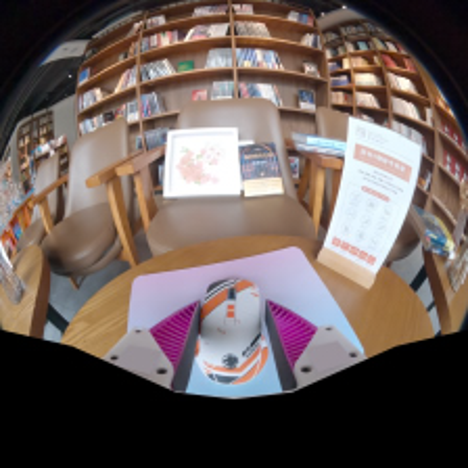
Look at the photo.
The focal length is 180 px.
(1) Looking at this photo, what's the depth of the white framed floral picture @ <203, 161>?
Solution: 64.7 cm.
